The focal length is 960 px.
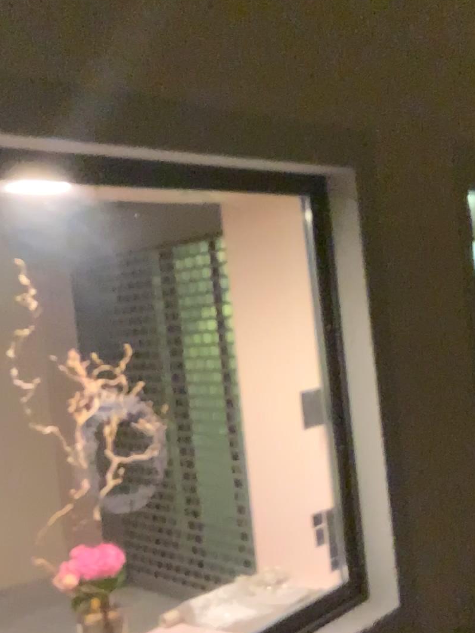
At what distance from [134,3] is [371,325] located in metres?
1.57

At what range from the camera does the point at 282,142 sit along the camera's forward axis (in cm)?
335

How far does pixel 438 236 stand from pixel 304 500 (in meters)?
1.29

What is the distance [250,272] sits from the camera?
4061 millimetres

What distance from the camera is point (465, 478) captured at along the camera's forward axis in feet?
13.6

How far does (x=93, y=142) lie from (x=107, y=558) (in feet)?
4.37

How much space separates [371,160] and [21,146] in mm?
1711

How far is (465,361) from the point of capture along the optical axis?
422cm

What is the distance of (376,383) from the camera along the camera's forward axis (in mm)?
3767

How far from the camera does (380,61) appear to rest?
12.9 feet

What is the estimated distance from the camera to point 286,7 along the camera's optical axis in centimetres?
344

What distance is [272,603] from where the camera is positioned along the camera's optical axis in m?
3.50

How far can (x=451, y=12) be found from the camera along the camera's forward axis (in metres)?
4.51

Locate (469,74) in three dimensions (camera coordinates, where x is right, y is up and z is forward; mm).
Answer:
(1127, 1171, 4596)

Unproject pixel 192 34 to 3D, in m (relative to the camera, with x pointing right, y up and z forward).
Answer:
(-0.14, 0.88, 3.02)

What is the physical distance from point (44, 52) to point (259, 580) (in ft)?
7.50

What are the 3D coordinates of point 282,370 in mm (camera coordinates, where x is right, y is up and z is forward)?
(184, -223, 3966)
